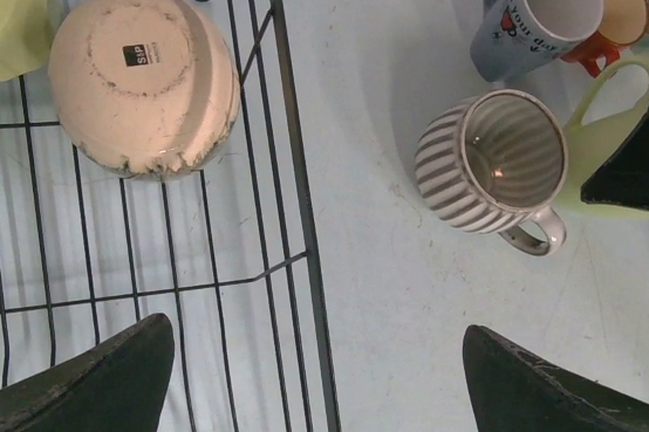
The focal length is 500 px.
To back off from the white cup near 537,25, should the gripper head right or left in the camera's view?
left
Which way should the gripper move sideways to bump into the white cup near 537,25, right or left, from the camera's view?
right
